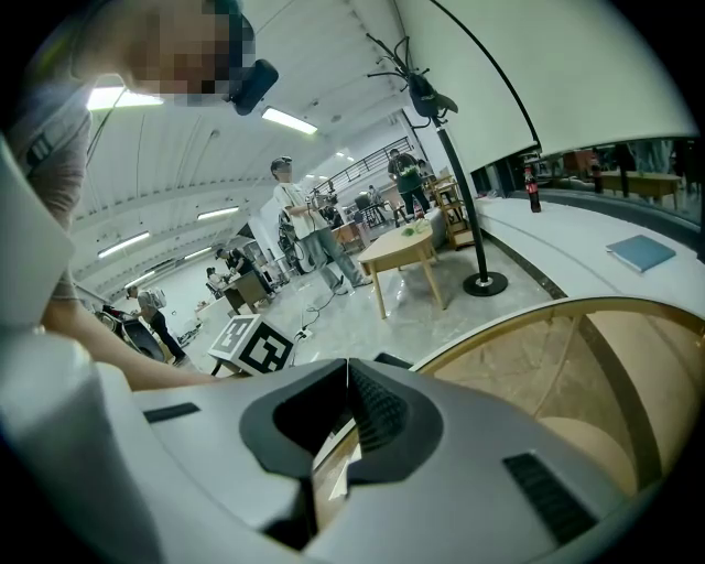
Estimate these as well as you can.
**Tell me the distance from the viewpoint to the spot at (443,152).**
Relative to the camera, the spot at (443,152) sits at a depth of 1.946 metres.

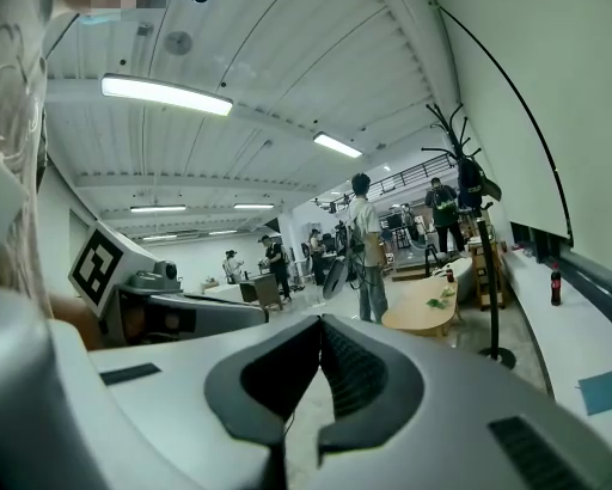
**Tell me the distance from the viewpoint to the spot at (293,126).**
Relative to the camera, the spot at (293,126) sits at a depth of 2.314 metres.

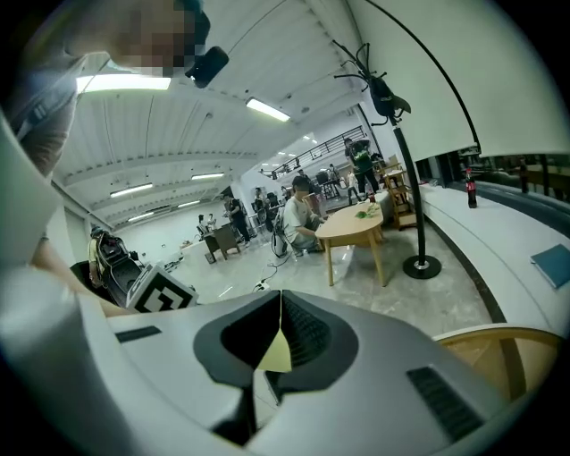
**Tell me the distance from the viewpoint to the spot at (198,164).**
Relative to the camera, the spot at (198,164) sits at a depth of 3.501 metres.

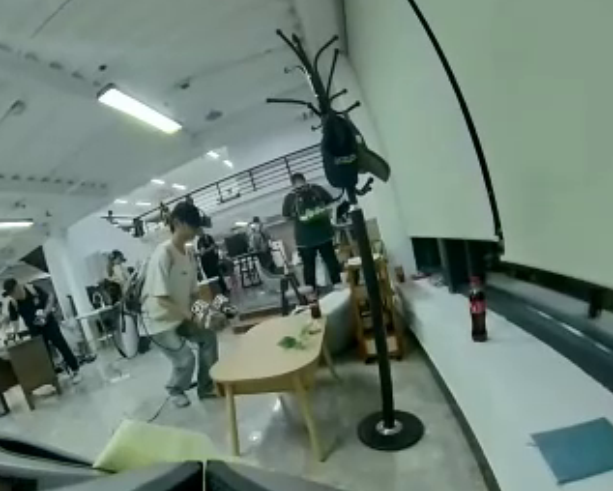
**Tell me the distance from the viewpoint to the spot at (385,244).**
Relative to the camera, the spot at (385,244) sits at a depth of 2.893 metres.

